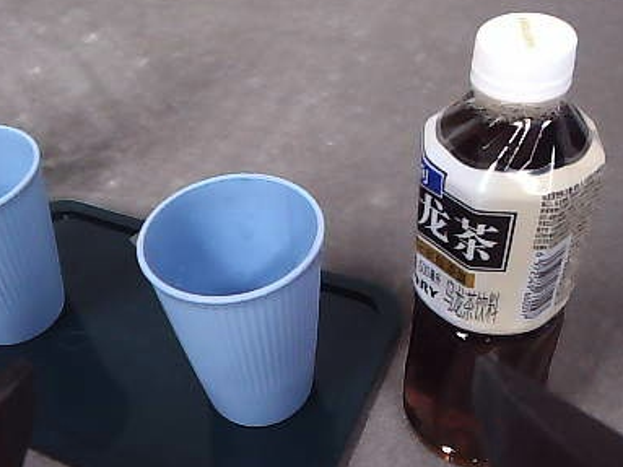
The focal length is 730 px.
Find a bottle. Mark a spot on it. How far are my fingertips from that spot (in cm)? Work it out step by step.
Where the fingertips would meet: pixel (259, 383), depth ≈ 12.3 cm
Bottle: pixel (513, 160), depth ≈ 23.3 cm
Ahead = object depth - fingertip depth = 23.3 - 12.3 = 11.0 cm
Right of the fingertips ≈ 8.1 cm
Down from the fingertips ≈ -4.5 cm
Distance = √(ahead² + right² + down²) = √(11.0² + 8.1² + (-4.5)²) = 14.4 cm
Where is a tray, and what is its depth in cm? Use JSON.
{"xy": [122, 412], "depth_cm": 38.1}
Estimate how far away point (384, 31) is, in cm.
65.3
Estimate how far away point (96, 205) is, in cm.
51.3
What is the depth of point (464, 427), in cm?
32.2
